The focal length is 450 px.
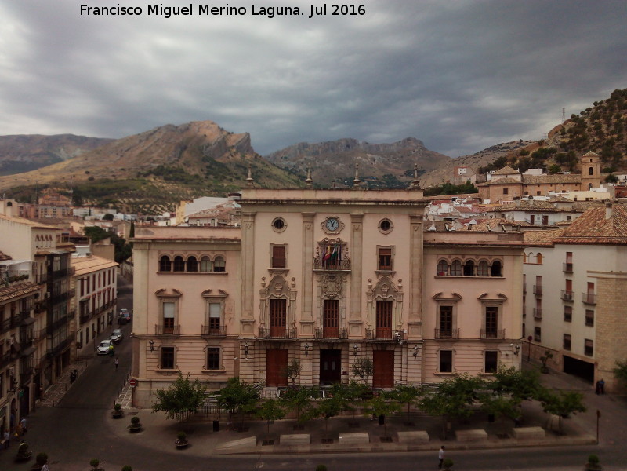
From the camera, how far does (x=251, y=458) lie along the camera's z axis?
1089 inches

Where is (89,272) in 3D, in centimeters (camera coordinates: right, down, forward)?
(-2639, 430, 5334)

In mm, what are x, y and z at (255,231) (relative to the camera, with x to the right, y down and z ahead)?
(-4426, -331, 34750)

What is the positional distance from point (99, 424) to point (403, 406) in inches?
864

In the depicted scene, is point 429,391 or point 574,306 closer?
point 429,391

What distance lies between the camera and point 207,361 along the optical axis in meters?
35.3

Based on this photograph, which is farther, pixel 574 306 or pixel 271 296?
pixel 574 306

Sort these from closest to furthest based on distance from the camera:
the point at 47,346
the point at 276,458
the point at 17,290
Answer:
the point at 276,458, the point at 17,290, the point at 47,346

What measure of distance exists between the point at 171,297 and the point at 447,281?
71.2 feet

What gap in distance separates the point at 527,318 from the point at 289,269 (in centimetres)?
2781

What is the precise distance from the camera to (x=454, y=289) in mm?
35469

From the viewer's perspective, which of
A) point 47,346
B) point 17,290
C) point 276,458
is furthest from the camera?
point 47,346

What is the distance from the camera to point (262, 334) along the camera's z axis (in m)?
34.1

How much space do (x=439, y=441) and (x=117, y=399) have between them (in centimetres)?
2550

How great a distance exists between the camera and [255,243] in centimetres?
3469

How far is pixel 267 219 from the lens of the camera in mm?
34844

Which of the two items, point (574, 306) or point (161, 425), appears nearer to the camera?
point (161, 425)

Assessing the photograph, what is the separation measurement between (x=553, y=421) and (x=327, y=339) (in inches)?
649

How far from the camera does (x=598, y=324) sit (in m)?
38.0

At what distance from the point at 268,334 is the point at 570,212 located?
2216 inches

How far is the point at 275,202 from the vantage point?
1358 inches

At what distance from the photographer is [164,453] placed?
92.5ft

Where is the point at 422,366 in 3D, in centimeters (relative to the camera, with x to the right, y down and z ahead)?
(849, 1013, 3512)
